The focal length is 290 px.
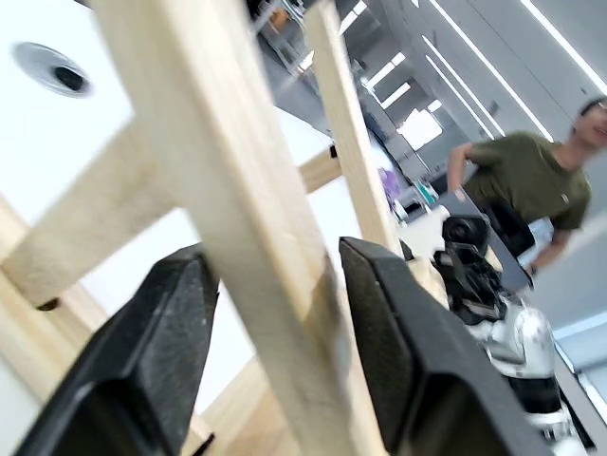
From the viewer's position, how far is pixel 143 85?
0.062 metres

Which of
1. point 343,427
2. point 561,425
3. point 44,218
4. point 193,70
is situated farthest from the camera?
point 561,425

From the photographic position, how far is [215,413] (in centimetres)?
18.3

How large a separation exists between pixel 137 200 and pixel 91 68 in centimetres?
28.2

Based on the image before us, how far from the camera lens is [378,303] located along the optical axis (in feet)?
0.203

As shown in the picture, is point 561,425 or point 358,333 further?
point 561,425

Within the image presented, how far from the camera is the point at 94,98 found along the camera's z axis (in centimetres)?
26.2

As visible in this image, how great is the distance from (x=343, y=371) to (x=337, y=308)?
0.018 meters

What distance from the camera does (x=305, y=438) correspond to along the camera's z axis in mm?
86

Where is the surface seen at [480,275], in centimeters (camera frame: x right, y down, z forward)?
(19.3, 3.6, 30.9)

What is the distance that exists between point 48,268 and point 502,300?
37.7cm

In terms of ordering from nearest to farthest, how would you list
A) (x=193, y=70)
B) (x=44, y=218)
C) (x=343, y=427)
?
(x=193, y=70)
(x=343, y=427)
(x=44, y=218)

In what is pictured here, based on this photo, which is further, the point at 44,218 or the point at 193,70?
the point at 44,218

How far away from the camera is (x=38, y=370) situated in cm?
13.2

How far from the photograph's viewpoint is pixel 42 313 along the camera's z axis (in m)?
0.144

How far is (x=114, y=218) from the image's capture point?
105 mm

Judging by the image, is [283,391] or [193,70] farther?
[283,391]

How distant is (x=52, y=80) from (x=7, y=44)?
41 mm

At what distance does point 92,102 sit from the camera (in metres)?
0.257

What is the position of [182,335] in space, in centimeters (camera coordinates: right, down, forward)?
(-2.6, 2.1, 6.4)

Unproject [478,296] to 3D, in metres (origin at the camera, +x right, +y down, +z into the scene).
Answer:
(0.191, 0.060, 0.309)

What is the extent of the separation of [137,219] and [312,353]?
0.077m

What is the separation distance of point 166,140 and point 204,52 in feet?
0.067
